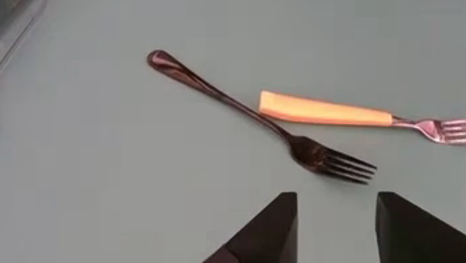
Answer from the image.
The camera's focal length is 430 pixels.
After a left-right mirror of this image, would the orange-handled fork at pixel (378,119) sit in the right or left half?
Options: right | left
left
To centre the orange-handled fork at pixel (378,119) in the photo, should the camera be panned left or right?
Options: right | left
right
